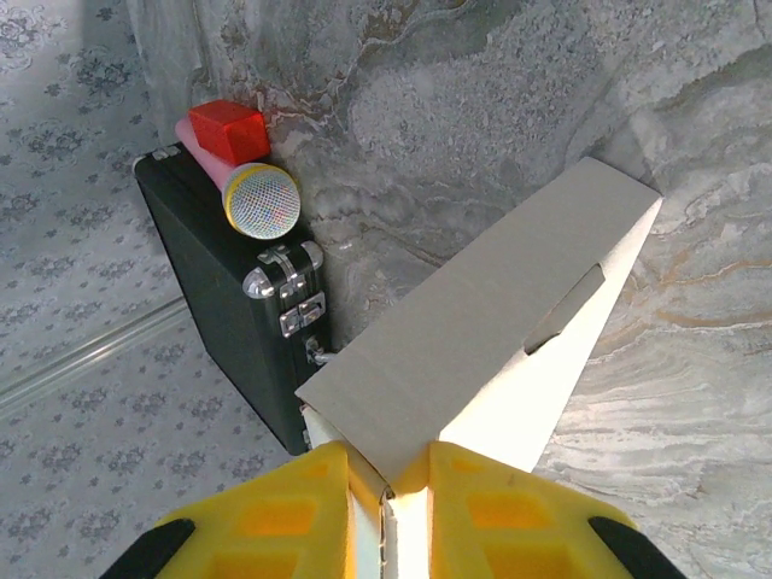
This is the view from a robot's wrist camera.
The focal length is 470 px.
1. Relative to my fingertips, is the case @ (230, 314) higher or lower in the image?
higher
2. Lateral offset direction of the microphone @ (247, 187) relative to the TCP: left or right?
left
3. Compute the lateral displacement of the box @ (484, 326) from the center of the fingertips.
right by 2.1 centimetres
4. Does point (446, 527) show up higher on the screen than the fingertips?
no
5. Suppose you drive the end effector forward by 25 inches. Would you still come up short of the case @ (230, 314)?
no
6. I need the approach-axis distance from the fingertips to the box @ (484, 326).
~2.5 centimetres
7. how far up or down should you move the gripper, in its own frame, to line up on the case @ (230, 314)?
down by 11.6 centimetres
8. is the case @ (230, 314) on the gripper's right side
no
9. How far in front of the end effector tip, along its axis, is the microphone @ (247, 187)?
~24.1 centimetres
